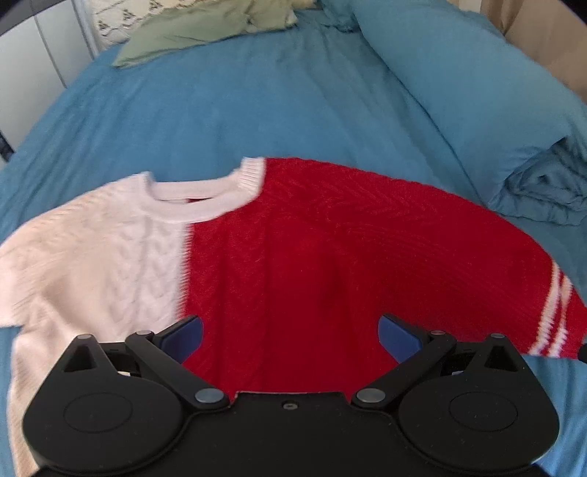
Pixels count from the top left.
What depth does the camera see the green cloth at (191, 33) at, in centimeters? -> From where the picture was taken, the green cloth at (191, 33) is about 64.5 cm away.
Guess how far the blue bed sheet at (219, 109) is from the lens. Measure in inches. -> The blue bed sheet at (219, 109) sits 17.8 in from the camera.
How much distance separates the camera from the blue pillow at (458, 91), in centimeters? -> In this image, the depth of the blue pillow at (458, 91) is roughly 30.0 cm.
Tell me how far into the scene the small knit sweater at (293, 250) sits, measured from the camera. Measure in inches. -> The estimated depth of the small knit sweater at (293, 250) from the camera is 11.3 in.
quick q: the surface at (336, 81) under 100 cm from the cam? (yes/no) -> Yes
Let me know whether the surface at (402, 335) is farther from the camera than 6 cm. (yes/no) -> Yes
